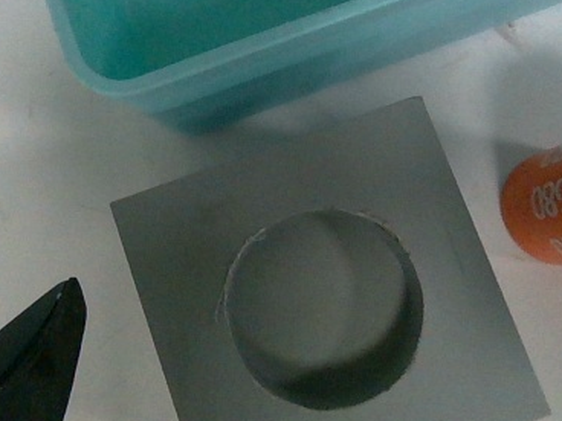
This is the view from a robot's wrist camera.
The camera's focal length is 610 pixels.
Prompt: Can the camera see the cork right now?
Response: No

